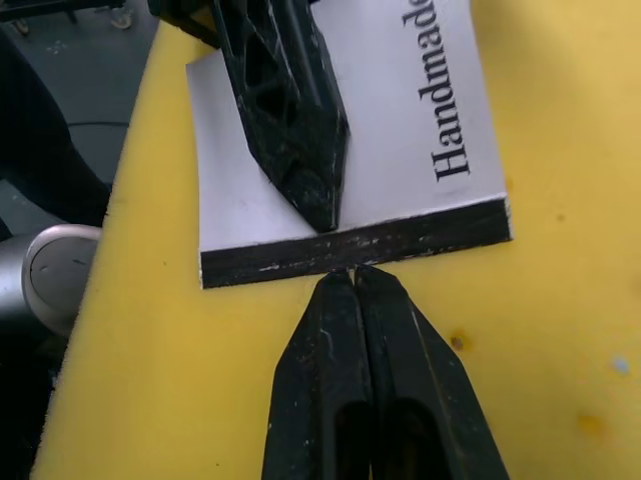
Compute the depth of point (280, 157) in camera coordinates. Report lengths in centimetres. 10 centimetres
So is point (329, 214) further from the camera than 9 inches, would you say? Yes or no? no
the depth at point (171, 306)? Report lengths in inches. 4 inches
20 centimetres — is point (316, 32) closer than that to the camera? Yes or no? yes
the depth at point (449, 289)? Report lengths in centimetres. 9 centimetres
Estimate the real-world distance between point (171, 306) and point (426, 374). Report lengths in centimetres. 7 centimetres
